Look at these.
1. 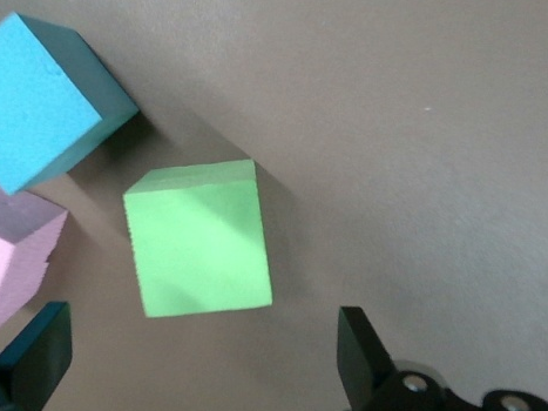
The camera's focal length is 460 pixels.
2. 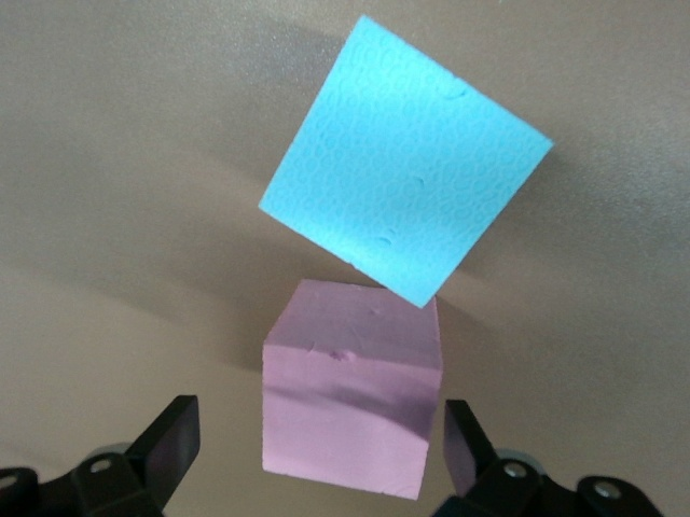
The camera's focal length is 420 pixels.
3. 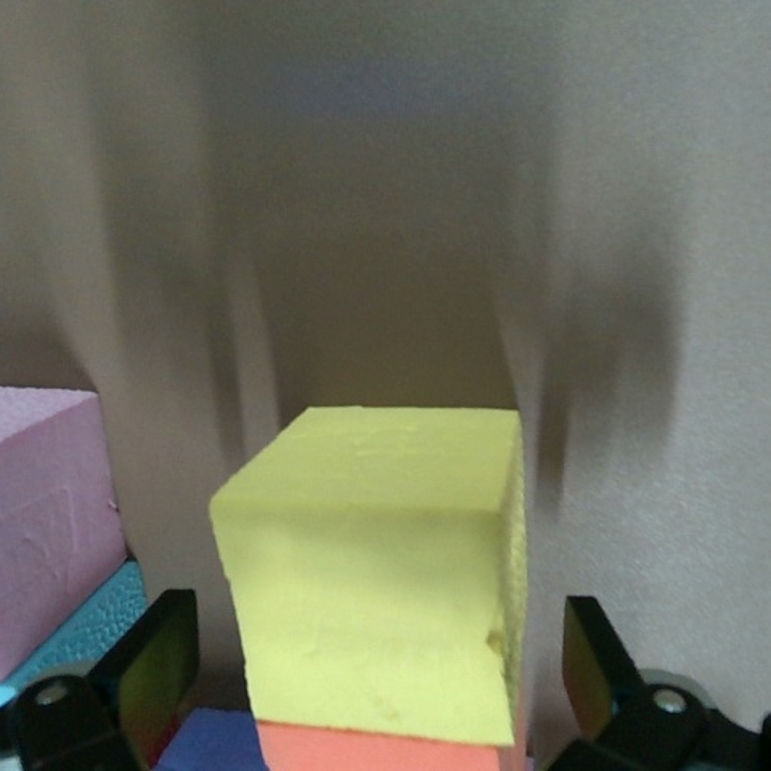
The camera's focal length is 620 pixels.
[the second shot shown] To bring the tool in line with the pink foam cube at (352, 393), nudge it right.
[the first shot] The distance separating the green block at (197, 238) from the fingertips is 5 centimetres.
